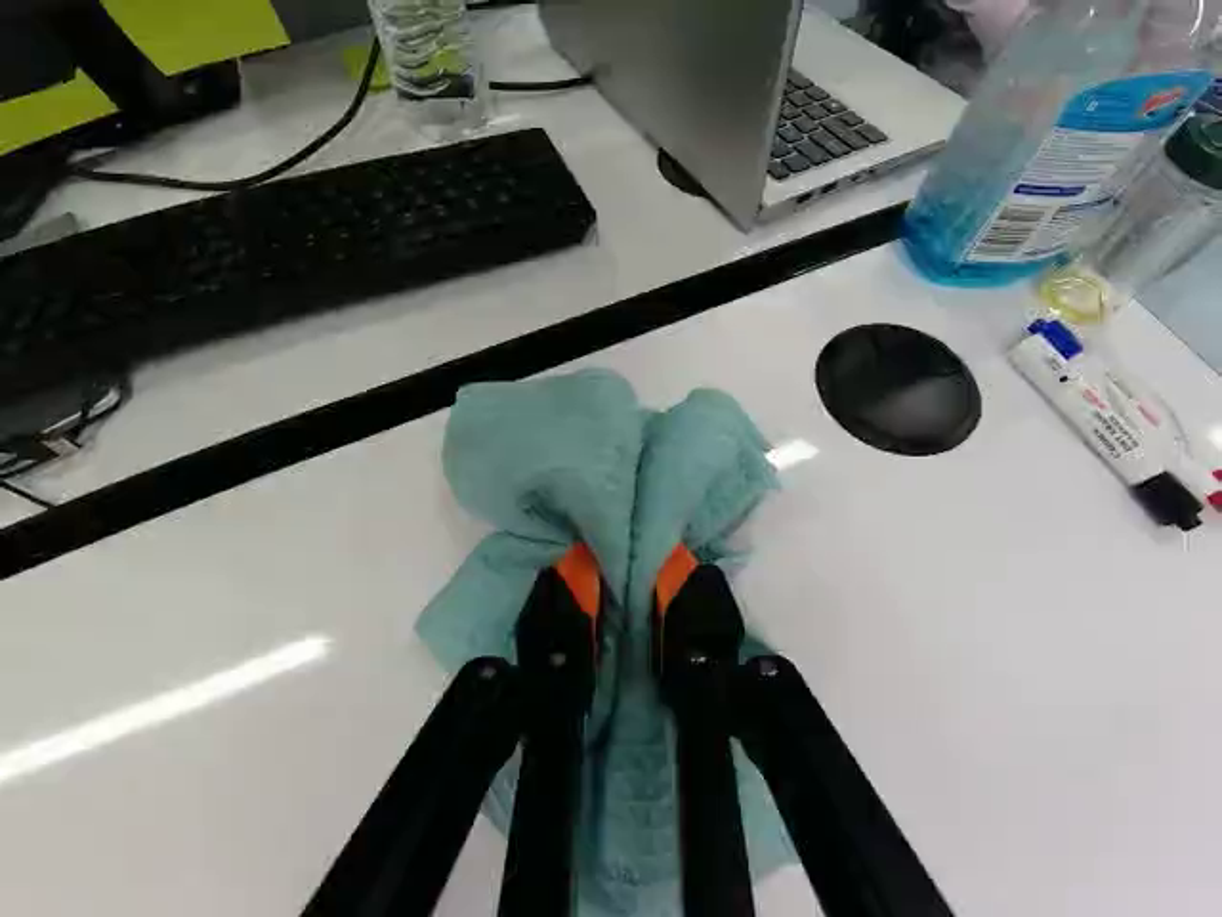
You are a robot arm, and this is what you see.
Q1. To push the round black cap @ column 898, row 388 off the farther of the photo's left and right edges, which side of it do I poke, left or right?
A1. right

Q2. If the spray bottle @ column 1041, row 144 is going to bump into the laptop by moving sideways, it has to move which way in the picture, right or left?
A2. left

Q3. If the laptop were exchanged with the round black cap @ column 898, row 388, would the laptop have to travel leftward in the camera's view?
A3. no

Q4. Compared with panning left, does panning the camera right carry less or more chance of the black keyboard @ column 289, row 251 blocking the middle of the view?
A4. less

